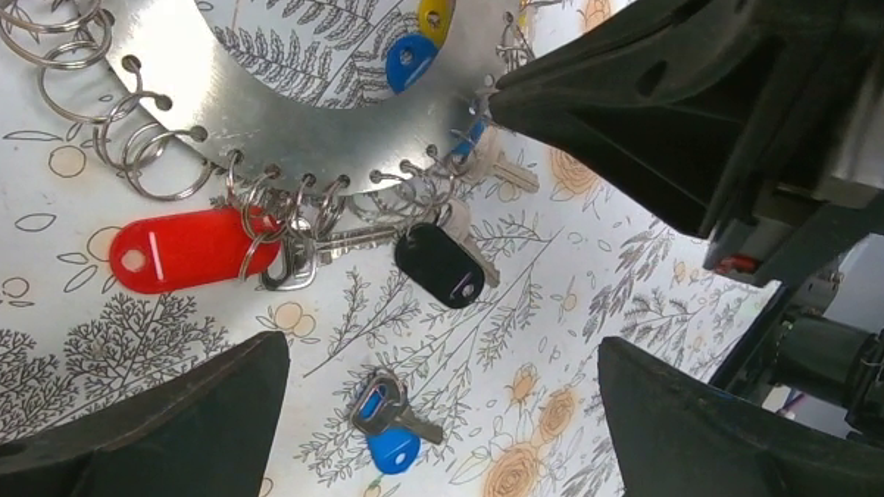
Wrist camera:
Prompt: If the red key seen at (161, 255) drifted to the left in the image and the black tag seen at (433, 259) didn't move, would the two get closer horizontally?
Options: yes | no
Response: no

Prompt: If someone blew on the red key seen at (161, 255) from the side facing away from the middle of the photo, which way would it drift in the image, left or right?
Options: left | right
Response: right

